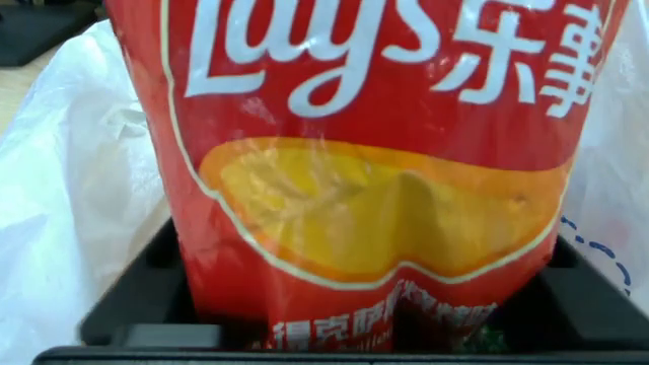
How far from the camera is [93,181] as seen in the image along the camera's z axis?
138 millimetres

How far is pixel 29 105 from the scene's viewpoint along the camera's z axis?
123mm

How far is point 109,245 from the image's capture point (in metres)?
0.133

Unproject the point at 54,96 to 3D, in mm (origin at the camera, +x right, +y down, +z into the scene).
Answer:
(-108, -34, 132)

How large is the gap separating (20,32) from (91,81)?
11.01 inches

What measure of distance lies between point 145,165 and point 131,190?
15 millimetres

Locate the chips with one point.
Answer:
[375, 152]

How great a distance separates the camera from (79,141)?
0.138 meters

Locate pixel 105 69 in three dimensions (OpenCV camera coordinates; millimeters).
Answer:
(-103, -53, 155)

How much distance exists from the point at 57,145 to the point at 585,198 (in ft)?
0.681

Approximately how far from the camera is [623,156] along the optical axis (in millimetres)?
124

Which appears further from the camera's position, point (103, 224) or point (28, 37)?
point (28, 37)

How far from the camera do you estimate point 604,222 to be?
0.419 ft

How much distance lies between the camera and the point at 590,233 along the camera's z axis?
130 mm

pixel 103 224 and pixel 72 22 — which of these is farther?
pixel 72 22

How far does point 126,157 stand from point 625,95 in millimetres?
211

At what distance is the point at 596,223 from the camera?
0.420ft
